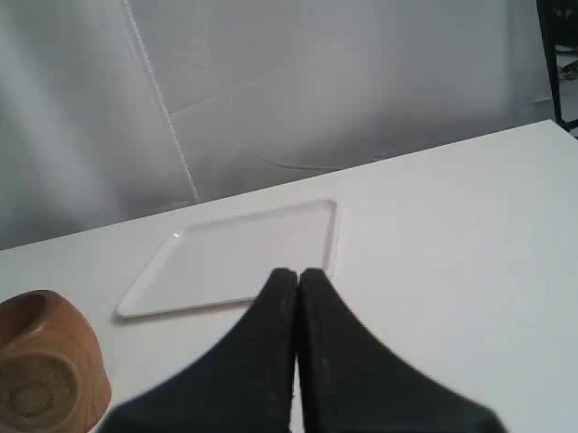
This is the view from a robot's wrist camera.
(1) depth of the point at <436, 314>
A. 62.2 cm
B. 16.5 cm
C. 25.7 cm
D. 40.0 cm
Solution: D
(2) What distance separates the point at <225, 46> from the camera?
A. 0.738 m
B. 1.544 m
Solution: A
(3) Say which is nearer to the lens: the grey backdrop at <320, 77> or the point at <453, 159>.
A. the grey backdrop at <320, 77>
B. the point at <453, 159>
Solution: B
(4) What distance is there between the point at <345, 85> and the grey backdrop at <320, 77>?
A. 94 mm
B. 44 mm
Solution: B
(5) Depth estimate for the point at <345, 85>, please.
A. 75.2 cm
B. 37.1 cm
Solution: A
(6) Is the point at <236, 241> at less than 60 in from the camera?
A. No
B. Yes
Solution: B
